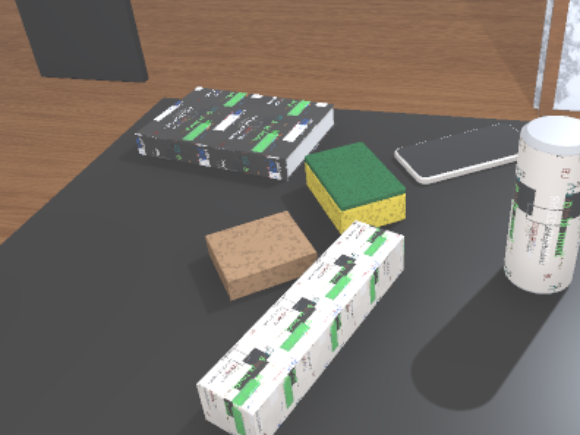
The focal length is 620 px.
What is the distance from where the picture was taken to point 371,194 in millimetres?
554

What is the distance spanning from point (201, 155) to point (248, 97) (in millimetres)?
123

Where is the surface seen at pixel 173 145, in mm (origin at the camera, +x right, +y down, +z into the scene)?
(-130, -80, 697)

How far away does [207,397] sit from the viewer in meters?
0.401

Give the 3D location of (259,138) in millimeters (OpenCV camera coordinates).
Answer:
(-33, -87, 677)

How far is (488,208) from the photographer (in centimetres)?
57.8

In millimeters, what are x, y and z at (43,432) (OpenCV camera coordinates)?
(-163, 143, 428)

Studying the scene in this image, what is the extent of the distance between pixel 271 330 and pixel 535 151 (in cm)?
21.8

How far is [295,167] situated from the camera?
0.666 m

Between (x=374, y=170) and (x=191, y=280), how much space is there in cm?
19.7

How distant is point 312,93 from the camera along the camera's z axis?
104.94 inches

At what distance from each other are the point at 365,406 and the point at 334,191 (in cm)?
21.0

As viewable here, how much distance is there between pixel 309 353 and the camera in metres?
0.417

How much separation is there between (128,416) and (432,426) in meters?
0.203

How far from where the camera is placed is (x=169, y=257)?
1.860 ft

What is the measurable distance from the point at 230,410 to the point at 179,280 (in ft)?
0.565

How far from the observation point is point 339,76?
278.1 centimetres

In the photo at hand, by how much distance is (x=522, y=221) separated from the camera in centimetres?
45.2
